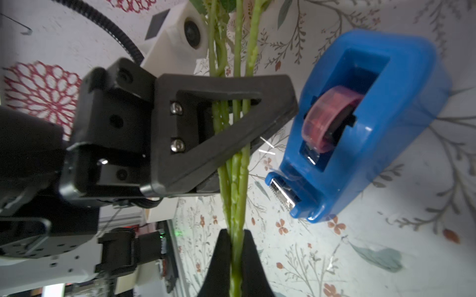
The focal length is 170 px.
- breadth of the tape: 7.2 centimeters
